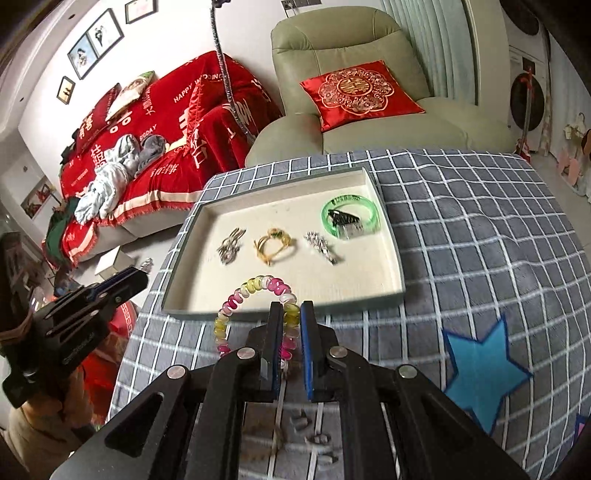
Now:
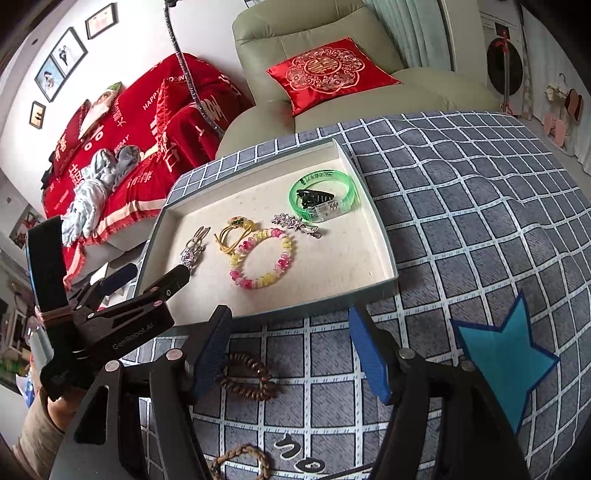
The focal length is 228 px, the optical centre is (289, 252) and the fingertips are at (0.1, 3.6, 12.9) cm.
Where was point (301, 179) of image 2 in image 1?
[332, 200]
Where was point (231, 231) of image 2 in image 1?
[268, 241]
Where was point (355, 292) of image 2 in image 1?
[368, 299]
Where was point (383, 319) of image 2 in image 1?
[389, 324]
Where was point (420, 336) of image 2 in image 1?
[416, 339]
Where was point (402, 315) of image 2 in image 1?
[404, 321]
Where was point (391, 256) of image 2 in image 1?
[401, 274]
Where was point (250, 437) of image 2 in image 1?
[269, 413]
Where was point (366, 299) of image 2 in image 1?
[377, 305]
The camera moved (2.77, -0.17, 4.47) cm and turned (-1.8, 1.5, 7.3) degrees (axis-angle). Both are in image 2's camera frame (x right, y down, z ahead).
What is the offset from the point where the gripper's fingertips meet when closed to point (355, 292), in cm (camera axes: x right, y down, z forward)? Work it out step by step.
In image 1: (368, 299)
Lens distortion: too large to triangulate
Estimated depth ~ 15.1 cm
Right of the camera ~ 4.6 cm
Down from the camera ~ 2.8 cm
From the fingertips = (right, down, depth) - fingertips = (4.6, 2.8, 15.1) - (0.1, 3.6, 12.9) = (4.5, -0.8, 2.2) cm
Is that point where the fingertips would close? no
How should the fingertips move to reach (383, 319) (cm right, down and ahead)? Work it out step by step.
In image 1: (389, 324)
Lens distortion: significant, but it mostly cancels in the depth
With the camera's turn undone = (389, 324) rotated by (1.8, -1.5, -7.3) degrees = (389, 303)
Disparity in y = 303 - 319 = -16 px
Pixels from centre = 303 - 252 = 51 px
Depth = (focal length * move down - pixels from centre * move ahead) / disparity = (228 * (-0.17) - 51 * 4.47) / (-16) = (-38.76 - 227.97) / (-16) = -266.73 / (-16) = 16.7 cm
Right of the camera ~ 7.6 cm
Down from the camera ~ 5.4 cm
From the fingertips = (right, down, depth) - fingertips = (7.6, 5.4, 16.7) - (0.1, 3.6, 12.9) = (7.5, 1.8, 3.8) cm
Is that point where the fingertips would close? no
